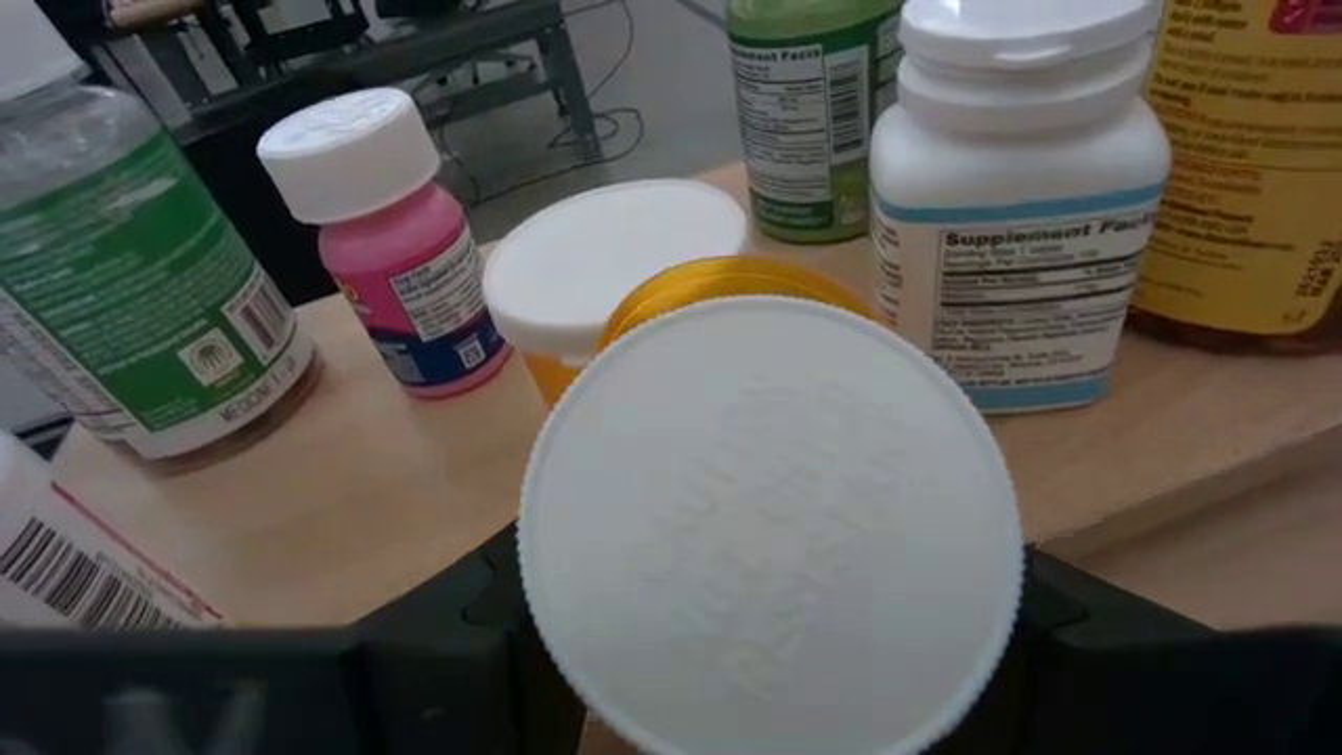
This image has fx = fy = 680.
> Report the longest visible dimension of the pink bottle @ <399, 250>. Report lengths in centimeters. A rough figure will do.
8 centimeters
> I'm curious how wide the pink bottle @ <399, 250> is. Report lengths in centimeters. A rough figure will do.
4 centimeters
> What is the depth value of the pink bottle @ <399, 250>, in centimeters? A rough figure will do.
17 centimeters
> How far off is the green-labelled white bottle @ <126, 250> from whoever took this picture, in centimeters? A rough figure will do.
16 centimeters
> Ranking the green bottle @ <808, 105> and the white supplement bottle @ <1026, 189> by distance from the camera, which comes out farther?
the green bottle
